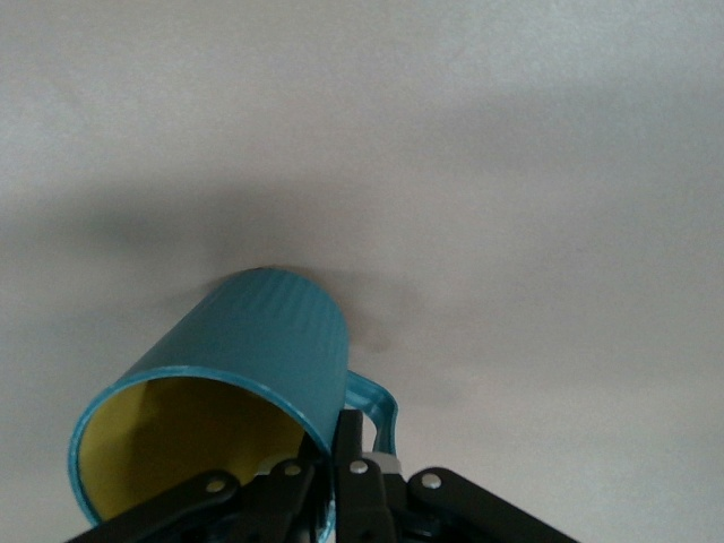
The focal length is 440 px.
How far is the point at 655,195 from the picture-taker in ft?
0.654

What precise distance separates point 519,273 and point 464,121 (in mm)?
77

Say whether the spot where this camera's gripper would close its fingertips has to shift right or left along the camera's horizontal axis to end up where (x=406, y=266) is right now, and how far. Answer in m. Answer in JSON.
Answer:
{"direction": "right", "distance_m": 0.031}

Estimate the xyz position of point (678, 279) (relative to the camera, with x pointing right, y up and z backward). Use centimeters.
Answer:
(15.4, -0.3, -21.3)

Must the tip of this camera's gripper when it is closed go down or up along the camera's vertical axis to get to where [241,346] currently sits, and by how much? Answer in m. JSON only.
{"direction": "up", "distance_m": 0.037}

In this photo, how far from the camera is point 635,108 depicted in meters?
0.187

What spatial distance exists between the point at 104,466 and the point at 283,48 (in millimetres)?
167

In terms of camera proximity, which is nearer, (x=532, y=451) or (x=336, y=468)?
(x=336, y=468)

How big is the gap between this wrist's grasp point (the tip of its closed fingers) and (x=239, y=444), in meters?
0.053

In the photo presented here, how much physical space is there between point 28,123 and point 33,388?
0.140 m

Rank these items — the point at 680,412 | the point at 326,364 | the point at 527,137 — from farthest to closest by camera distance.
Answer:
the point at 680,412 → the point at 527,137 → the point at 326,364

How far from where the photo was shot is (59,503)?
26.5 cm

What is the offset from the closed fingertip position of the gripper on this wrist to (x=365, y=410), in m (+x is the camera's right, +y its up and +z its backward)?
(0.011, -0.006, -0.045)

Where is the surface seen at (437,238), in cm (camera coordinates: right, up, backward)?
(3.4, 1.7, -20.8)

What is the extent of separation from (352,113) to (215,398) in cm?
14.2

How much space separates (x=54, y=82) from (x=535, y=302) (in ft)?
0.782

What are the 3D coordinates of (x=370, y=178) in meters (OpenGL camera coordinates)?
(0.002, 0.042, -0.196)

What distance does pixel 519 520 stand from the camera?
0.094 meters

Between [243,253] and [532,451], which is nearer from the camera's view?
[243,253]

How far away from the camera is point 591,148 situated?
19.3 centimetres

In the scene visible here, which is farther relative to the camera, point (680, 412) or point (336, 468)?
point (680, 412)

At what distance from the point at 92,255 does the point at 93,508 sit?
120 millimetres

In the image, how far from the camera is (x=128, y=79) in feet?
0.595

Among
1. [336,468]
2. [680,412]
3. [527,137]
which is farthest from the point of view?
[680,412]

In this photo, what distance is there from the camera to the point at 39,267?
0.211 metres

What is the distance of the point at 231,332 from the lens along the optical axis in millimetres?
145

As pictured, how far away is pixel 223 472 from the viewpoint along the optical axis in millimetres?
114
